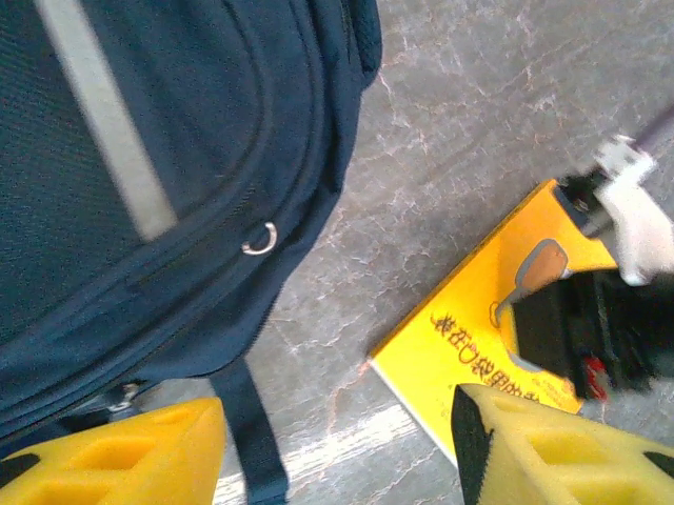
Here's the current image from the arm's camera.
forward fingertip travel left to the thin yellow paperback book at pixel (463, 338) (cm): 17.4
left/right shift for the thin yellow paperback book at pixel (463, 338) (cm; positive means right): +9.2
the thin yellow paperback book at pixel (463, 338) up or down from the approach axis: down
